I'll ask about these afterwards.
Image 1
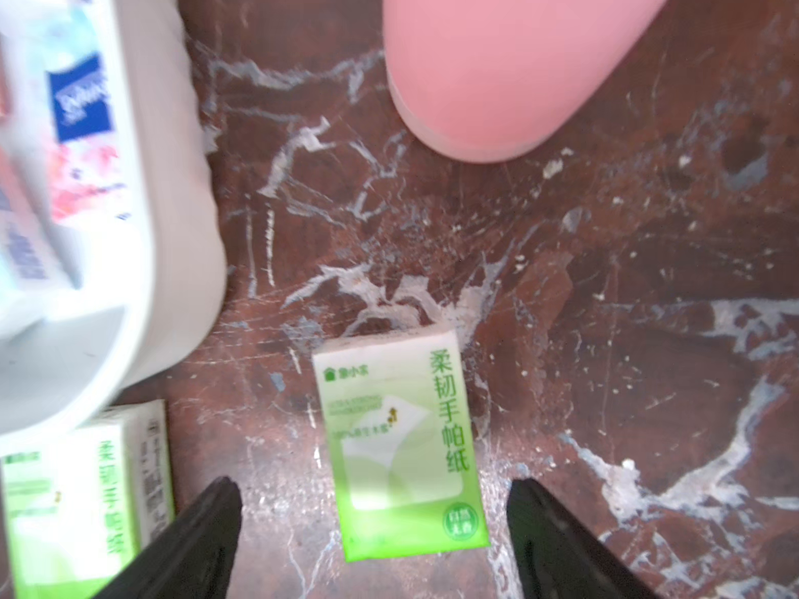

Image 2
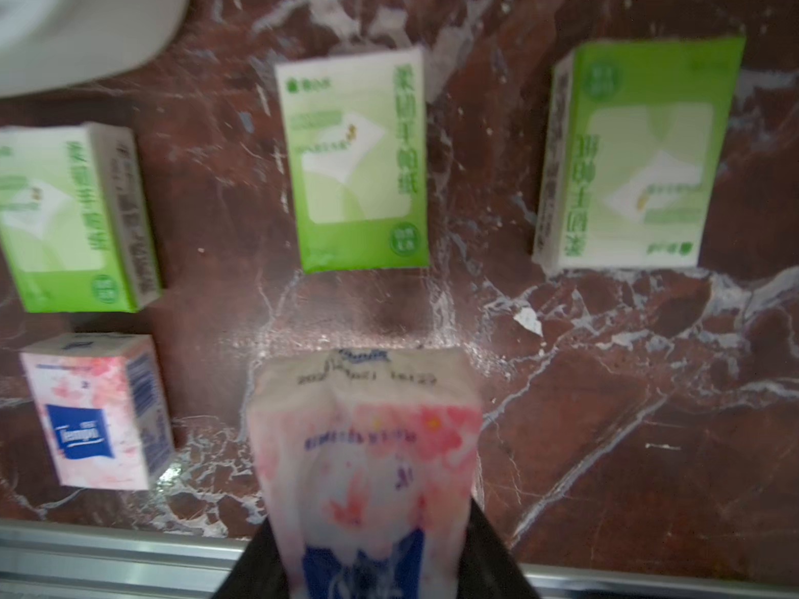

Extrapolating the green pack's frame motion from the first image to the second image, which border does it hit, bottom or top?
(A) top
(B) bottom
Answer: A
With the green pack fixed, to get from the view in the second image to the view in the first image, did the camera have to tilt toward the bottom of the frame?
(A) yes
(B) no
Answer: B
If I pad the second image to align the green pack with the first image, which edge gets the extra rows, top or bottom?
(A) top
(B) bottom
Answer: A
